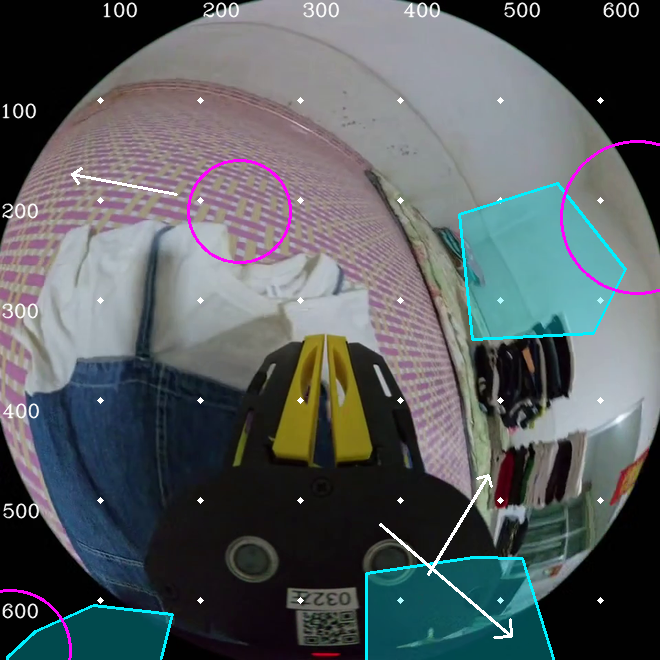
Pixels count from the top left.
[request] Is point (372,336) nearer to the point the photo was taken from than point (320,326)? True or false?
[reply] false
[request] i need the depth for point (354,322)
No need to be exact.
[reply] 39 cm
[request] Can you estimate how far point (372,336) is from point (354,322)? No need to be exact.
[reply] 7 cm
